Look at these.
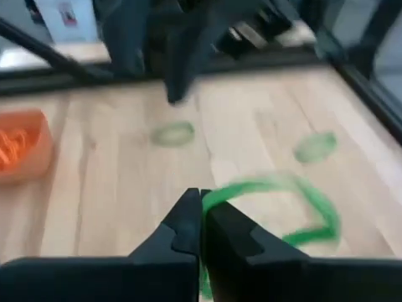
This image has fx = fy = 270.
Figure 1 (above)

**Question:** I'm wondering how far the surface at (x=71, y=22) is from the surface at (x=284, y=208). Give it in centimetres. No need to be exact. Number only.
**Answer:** 220

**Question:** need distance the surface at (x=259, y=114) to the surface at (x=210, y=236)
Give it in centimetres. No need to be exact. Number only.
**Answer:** 43

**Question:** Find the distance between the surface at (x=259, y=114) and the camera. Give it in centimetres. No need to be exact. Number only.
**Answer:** 49

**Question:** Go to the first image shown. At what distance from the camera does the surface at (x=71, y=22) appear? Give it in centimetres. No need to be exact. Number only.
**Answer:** 197

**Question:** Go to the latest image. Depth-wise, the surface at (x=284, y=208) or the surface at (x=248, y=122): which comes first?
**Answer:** surface at (x=284, y=208)

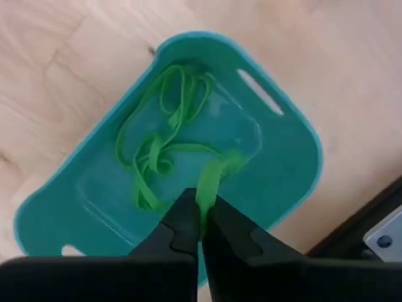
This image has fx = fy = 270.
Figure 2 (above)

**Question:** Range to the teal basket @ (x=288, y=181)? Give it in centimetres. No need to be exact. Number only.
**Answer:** 15

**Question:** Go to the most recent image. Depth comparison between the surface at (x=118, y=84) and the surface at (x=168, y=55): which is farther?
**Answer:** surface at (x=118, y=84)

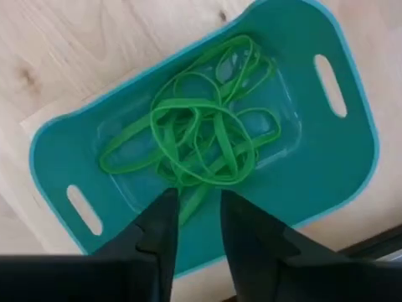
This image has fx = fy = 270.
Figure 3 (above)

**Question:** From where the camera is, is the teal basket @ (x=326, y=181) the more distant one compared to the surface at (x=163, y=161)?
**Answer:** no

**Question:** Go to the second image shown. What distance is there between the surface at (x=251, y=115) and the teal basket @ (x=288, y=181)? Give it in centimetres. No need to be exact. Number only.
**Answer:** 5

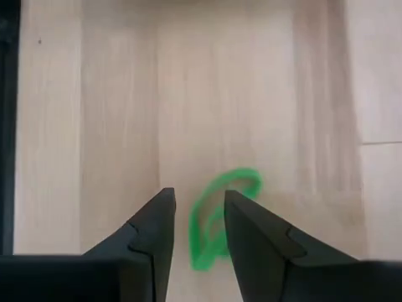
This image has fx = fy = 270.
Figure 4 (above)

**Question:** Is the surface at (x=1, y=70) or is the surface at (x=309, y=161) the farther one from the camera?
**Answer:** surface at (x=1, y=70)

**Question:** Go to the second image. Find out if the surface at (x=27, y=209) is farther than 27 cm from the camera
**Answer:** no

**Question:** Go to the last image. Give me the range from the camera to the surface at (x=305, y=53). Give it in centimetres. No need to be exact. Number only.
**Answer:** 14

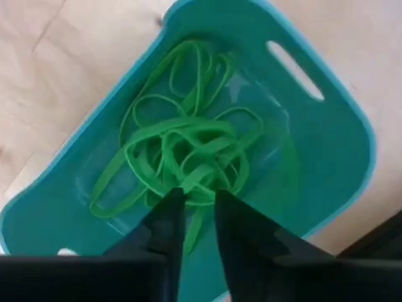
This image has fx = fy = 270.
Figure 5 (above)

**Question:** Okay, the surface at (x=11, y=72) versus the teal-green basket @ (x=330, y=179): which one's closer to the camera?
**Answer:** teal-green basket @ (x=330, y=179)

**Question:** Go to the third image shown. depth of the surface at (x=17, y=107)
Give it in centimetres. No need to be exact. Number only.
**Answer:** 17

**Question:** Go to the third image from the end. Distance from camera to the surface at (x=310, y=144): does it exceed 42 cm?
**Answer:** no

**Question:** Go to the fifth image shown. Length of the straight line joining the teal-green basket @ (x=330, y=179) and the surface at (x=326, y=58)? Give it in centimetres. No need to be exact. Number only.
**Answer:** 7

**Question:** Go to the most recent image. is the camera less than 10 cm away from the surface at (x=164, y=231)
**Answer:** yes

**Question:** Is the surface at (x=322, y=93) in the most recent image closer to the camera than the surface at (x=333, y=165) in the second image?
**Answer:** yes

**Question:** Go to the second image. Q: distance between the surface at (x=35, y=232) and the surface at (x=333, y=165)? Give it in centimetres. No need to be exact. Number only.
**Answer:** 20

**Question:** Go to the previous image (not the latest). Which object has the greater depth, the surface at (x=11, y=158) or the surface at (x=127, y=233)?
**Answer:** surface at (x=11, y=158)

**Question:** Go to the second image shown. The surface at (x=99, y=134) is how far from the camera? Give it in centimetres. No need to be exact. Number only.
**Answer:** 16

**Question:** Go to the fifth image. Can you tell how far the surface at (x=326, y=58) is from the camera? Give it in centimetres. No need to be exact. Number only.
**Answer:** 15

